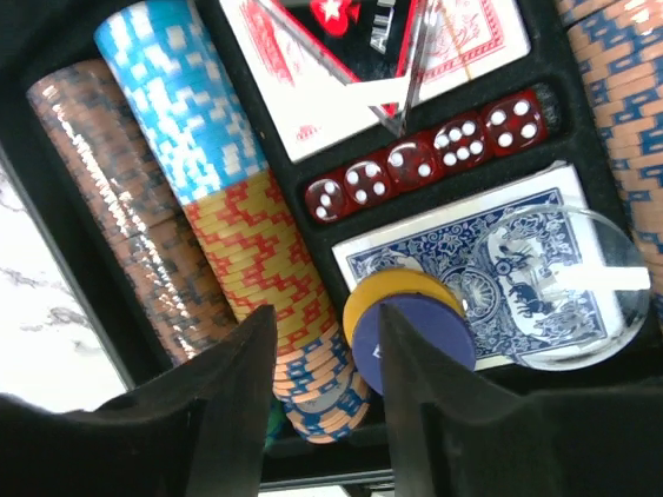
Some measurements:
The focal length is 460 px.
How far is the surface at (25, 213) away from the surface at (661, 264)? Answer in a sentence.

Going straight from the surface at (25, 213) to the surface at (661, 264) covers 31.6 cm.

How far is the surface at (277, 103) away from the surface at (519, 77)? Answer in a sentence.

Going straight from the surface at (277, 103) to the surface at (519, 77) covers 8.4 cm.

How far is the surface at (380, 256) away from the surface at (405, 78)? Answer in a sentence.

Going straight from the surface at (380, 256) to the surface at (405, 78) covers 6.4 cm.

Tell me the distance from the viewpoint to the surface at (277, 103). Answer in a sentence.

Relative to the camera, the surface at (277, 103) sits at a depth of 17.3 cm.

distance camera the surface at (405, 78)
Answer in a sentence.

The range from the camera to the surface at (405, 78) is 14.7 cm.

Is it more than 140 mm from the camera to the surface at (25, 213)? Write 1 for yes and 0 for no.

1

